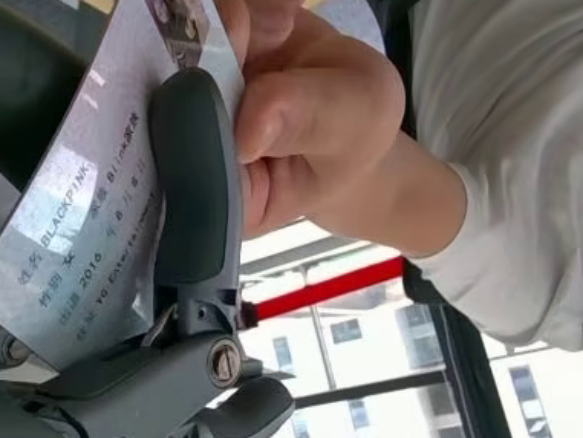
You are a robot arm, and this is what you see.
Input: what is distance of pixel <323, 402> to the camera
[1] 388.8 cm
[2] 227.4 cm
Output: 1
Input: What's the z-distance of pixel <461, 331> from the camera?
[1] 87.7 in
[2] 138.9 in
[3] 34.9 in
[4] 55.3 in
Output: 2
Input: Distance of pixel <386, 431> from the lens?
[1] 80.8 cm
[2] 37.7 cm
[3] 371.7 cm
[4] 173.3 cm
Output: 3
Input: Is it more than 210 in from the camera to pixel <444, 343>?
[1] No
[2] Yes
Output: 1
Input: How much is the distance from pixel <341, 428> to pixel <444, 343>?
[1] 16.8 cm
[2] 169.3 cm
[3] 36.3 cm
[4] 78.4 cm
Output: 4
